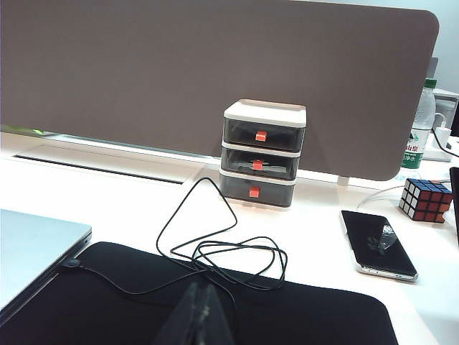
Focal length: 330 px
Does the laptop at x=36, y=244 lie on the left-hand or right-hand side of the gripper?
left
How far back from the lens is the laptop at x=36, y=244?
It's about 0.39 m away.
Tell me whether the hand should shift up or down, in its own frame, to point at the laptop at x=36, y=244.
You'd move down.
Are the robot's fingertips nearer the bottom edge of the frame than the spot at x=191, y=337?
No.
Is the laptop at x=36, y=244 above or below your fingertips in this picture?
In the picture, the laptop at x=36, y=244 is above the fingertips.
